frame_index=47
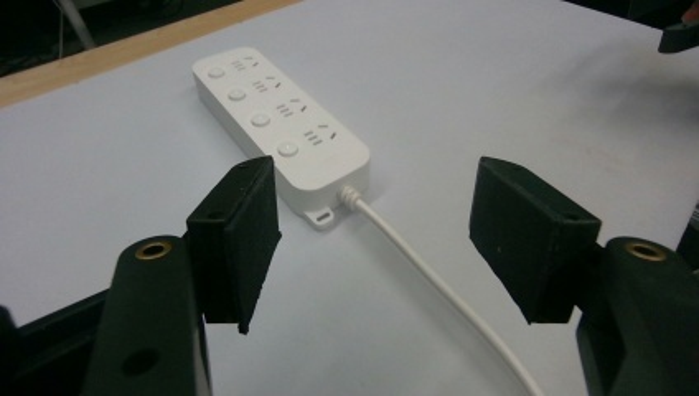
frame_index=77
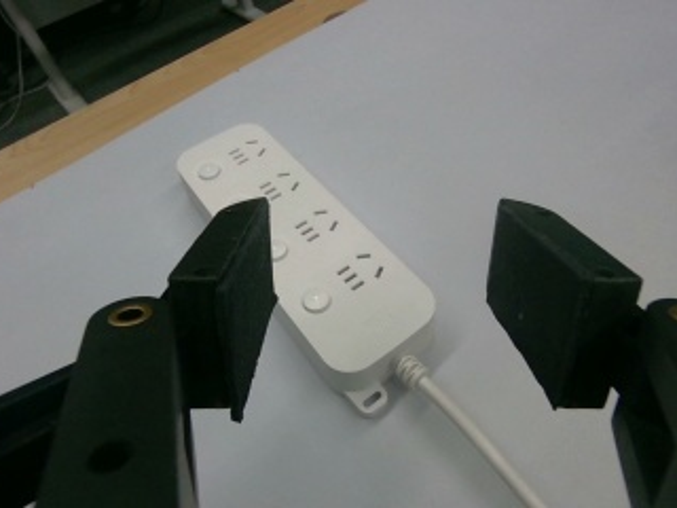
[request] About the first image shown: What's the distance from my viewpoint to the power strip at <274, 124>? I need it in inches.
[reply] 11.3 inches.
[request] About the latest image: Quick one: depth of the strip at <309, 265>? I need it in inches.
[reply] 10.1 inches.
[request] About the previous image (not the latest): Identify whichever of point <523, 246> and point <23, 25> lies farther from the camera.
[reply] Point <23, 25>.
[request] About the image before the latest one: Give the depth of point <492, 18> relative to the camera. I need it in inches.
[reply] 19.1 inches.
